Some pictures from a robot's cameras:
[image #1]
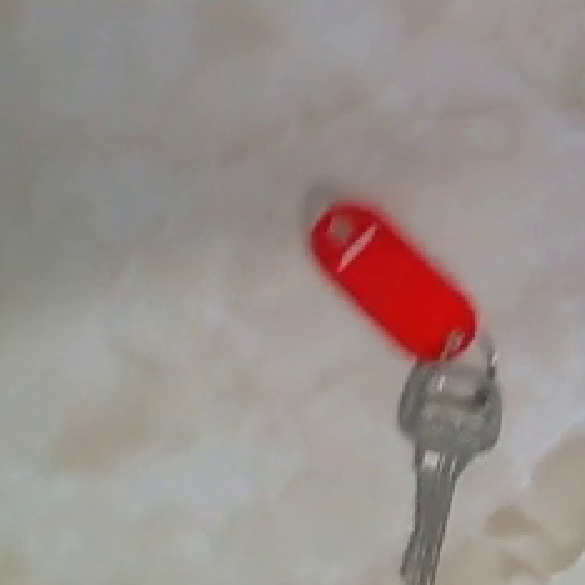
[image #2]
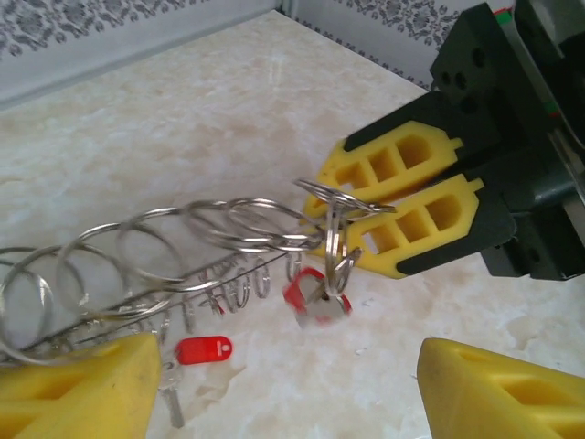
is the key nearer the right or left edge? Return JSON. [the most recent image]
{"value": "left"}
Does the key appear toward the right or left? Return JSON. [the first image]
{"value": "right"}
